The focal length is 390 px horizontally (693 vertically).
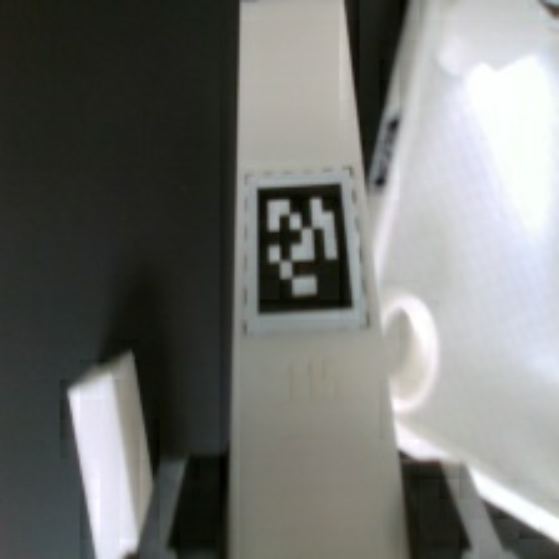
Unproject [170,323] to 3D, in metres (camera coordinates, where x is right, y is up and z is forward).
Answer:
(-0.062, -0.015, 0.216)

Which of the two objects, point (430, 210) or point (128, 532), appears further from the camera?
point (430, 210)

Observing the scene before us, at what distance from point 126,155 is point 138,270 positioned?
0.114ft

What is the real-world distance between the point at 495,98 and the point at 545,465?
123 millimetres

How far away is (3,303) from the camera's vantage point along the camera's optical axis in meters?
0.210

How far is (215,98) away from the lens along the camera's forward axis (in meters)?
0.210

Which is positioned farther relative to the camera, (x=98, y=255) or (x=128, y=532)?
(x=98, y=255)

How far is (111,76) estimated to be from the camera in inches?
8.14

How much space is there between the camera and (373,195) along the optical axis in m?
0.216

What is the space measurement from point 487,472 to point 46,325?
0.249 metres

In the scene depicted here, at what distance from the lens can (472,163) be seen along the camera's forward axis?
0.712ft

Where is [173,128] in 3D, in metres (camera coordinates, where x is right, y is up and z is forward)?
(-0.058, 0.044, 0.210)

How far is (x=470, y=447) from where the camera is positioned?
225mm

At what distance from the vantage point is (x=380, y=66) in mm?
216

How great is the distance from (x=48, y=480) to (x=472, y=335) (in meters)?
0.240

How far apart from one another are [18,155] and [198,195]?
9.3cm

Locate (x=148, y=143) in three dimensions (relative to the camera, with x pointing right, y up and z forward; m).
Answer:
(-0.072, 0.039, 0.210)

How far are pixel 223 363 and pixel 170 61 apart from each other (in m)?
0.095

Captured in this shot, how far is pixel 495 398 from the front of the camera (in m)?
0.225

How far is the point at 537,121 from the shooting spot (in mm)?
218
